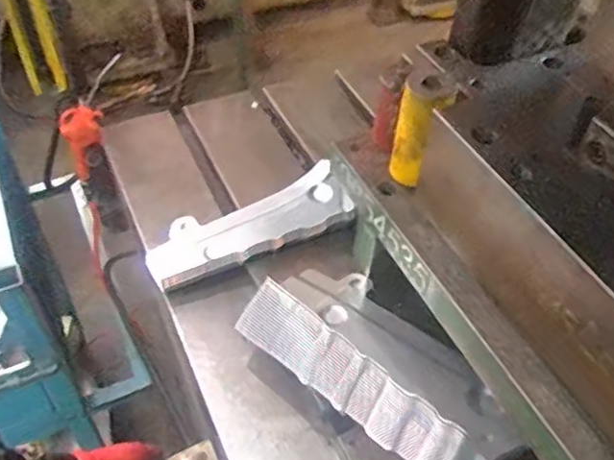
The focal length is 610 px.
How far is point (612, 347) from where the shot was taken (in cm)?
43.1

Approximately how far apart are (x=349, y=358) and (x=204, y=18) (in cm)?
251.1

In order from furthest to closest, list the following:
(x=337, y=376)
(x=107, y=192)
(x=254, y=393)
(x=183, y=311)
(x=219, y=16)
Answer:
(x=219, y=16) → (x=107, y=192) → (x=183, y=311) → (x=254, y=393) → (x=337, y=376)

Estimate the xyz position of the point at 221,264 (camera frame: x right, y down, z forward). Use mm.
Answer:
(-106, 43, 759)

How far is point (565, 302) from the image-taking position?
46.3 cm

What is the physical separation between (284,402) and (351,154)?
0.942 feet

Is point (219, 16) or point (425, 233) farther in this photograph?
point (219, 16)

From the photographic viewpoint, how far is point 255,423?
66.7cm

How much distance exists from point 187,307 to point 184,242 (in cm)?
9.3

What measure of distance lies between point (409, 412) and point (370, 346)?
0.293 feet

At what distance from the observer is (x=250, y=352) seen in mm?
722

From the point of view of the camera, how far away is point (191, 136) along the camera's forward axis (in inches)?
39.68

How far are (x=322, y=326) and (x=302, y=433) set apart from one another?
13.1 cm

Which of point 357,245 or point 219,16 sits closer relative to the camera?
point 357,245

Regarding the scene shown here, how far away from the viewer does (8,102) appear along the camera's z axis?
2525 mm

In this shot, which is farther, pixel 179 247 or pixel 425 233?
pixel 179 247

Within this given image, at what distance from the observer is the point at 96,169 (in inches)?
39.52

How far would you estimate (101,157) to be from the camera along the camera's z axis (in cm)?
99.7

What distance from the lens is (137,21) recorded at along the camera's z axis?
2.735 meters

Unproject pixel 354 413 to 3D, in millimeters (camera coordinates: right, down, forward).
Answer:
(45, 175, 584)

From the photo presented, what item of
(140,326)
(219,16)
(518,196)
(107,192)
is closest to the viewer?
(518,196)

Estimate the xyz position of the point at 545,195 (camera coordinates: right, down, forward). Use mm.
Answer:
(186, -27, 469)

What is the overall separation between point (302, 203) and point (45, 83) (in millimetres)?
505
